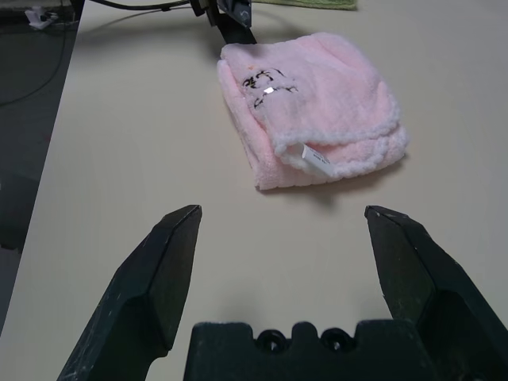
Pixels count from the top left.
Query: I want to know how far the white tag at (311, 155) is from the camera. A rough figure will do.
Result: 20 cm
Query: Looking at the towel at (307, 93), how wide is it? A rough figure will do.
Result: 13 cm
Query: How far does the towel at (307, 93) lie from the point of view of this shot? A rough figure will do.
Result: 24 cm
